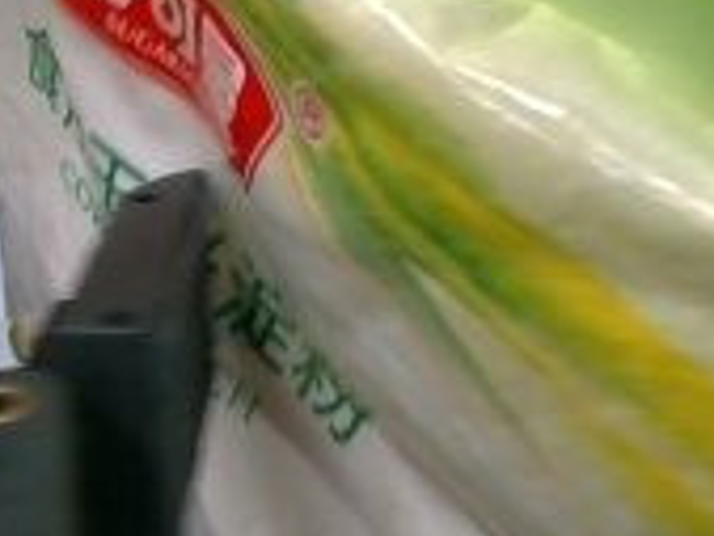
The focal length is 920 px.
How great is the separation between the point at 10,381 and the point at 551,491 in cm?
5.6

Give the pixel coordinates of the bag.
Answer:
(509, 196)

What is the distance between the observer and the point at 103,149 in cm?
13.3

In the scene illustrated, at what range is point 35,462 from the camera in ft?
0.207

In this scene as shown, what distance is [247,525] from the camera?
0.474 feet

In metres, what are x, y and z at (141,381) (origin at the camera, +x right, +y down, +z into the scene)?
(-0.018, 0.010, 0.078)

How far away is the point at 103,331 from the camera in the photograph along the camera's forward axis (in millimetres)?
78

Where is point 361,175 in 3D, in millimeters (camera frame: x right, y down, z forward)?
(0, -9, 83)

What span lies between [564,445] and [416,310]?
0.069 ft

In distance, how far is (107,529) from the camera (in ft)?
0.261

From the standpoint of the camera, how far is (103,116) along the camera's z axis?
128 mm

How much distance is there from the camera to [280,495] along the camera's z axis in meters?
0.135

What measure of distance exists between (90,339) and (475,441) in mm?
46

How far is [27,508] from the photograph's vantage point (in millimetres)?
59
